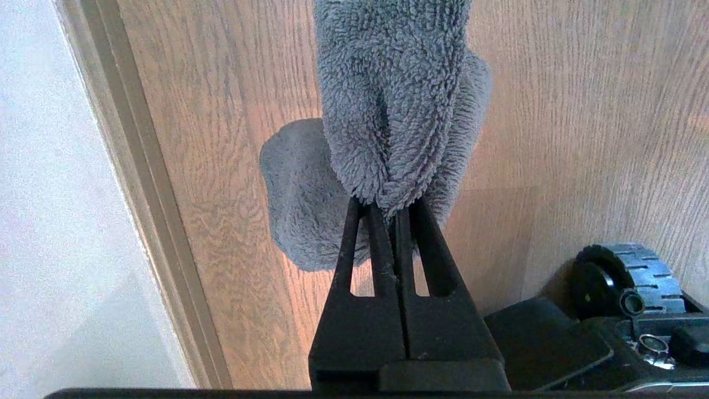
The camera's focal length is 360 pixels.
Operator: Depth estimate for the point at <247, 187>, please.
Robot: Close to 0.483 metres.
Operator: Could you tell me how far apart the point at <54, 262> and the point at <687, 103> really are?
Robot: About 0.706 metres.
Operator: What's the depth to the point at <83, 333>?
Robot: Estimated at 0.349 metres.
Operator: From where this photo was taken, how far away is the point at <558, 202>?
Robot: Estimated at 0.499 metres.
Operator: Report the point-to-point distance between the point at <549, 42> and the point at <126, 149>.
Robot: They're about 0.490 metres apart.
